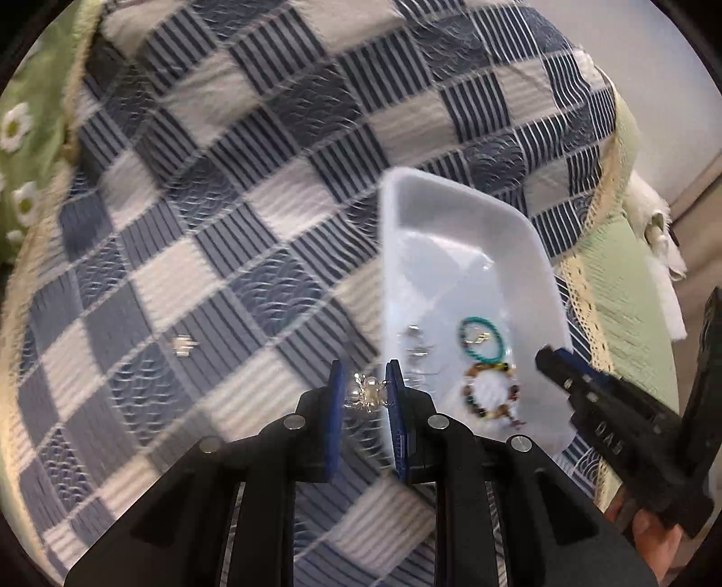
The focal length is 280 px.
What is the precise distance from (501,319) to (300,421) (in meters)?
0.293

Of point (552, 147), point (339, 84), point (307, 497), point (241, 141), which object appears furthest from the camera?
point (552, 147)

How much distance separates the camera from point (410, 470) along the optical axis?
65 mm

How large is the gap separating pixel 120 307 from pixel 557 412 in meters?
0.439

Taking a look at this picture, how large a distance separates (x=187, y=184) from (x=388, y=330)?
0.846 ft

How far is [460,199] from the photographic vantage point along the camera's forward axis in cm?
29.2

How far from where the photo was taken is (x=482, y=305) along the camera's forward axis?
12.03 inches

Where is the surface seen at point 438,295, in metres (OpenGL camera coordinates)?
(0.084, 0.006, -0.293)

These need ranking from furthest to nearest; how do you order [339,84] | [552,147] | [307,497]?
[552,147] → [339,84] → [307,497]

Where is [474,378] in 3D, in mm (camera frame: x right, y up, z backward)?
(115, -79, -259)

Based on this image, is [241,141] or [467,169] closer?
[241,141]

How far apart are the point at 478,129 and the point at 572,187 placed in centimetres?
18.6

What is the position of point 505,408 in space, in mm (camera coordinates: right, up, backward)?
(150, -112, -247)

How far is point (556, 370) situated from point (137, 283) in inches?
14.07

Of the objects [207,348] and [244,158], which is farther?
[244,158]

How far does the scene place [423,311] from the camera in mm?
278

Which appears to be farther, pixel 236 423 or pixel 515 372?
pixel 515 372

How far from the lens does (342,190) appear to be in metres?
0.285

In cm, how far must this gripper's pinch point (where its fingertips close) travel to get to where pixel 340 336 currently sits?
11.3

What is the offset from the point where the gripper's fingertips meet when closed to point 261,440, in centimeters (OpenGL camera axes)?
(-2.9, -0.6, 6.0)

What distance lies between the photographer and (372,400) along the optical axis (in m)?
0.123

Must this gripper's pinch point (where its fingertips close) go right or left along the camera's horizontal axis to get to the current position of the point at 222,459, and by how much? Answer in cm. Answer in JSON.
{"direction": "left", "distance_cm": 3.9}

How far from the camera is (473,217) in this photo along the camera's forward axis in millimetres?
311

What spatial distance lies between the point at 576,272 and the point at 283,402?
1.419ft

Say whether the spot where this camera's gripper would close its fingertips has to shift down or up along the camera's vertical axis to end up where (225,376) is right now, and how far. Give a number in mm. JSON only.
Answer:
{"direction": "down", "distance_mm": 26}

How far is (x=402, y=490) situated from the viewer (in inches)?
7.65

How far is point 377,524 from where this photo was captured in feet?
0.574
